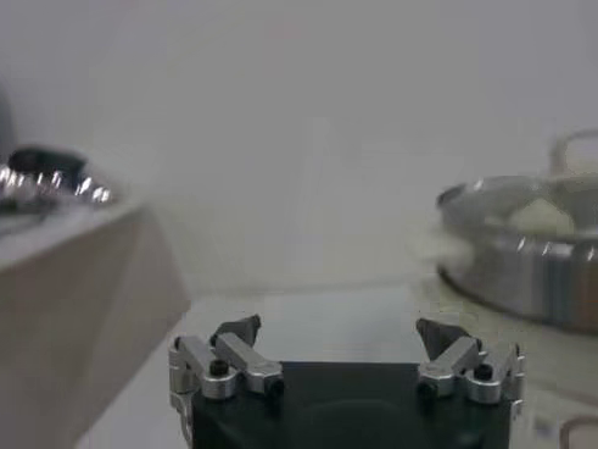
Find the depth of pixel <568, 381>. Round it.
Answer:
About 11 in.
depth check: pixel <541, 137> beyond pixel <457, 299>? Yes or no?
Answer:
Yes.
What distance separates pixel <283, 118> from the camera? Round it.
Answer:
I'd estimate 27 in.
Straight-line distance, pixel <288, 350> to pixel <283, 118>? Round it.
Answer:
About 15 in.
